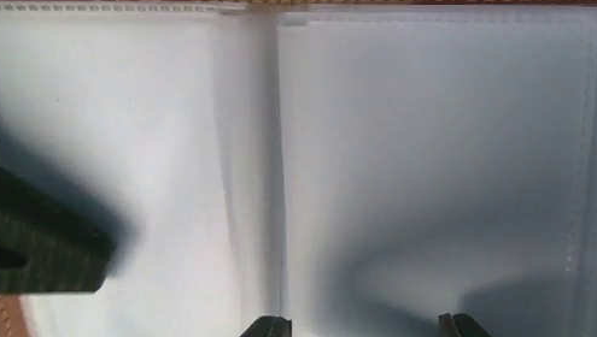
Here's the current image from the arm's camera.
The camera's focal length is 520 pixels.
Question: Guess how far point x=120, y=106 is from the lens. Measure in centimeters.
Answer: I'd estimate 10.8 centimeters.

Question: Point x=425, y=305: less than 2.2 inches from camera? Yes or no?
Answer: no

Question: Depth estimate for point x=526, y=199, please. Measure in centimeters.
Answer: Roughly 8.4 centimeters from the viewpoint.

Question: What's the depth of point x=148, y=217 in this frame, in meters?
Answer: That's 0.116 meters.

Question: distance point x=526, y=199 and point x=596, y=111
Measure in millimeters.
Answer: Straight line: 18 millimeters.

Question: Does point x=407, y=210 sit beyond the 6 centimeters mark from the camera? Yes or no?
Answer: yes

